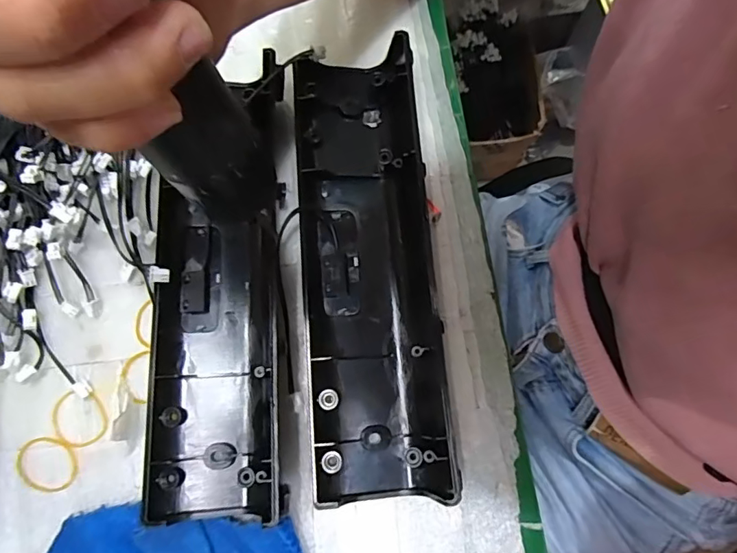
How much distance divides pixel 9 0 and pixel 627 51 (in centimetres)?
26.5

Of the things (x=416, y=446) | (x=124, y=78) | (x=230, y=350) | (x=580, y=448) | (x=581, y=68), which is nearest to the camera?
(x=124, y=78)

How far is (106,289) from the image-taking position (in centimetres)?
27.4

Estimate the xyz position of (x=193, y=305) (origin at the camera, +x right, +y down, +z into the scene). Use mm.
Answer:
(-97, 16, 267)

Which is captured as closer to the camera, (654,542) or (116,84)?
(116,84)

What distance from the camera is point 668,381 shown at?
0.850ft

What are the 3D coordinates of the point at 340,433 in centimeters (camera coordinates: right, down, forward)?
(-1.4, 8.0, 24.5)

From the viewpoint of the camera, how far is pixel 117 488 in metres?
0.25

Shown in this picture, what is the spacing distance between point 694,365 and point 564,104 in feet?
3.08

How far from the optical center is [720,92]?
20.1 cm

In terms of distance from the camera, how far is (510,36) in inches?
37.93

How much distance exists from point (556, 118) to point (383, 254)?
1.00 meters

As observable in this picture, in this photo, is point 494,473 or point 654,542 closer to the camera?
point 494,473

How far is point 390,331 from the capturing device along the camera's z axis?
264mm

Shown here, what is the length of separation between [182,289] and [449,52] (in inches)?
8.88

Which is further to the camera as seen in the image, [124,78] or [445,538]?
[445,538]

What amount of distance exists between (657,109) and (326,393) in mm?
209

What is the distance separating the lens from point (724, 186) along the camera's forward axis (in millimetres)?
203

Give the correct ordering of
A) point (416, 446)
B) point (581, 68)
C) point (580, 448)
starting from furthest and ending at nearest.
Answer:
point (581, 68)
point (580, 448)
point (416, 446)

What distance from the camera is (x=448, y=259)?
279 millimetres

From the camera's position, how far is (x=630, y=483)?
0.37 metres

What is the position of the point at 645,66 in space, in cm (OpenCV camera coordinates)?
(13.0, -9.9, 22.6)

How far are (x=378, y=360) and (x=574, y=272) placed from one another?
7.55 inches
